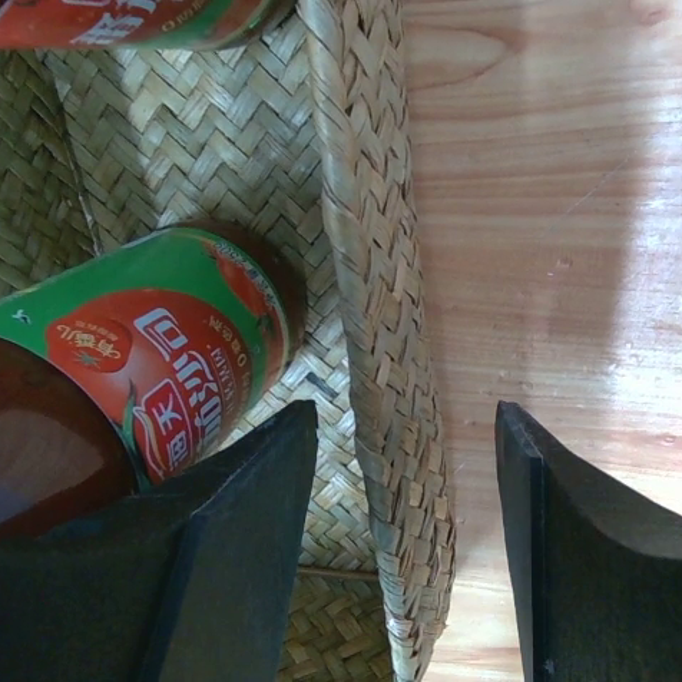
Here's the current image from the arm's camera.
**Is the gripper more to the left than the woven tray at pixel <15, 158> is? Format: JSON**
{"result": false}

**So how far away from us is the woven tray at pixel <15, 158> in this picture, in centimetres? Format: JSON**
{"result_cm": 15.2}

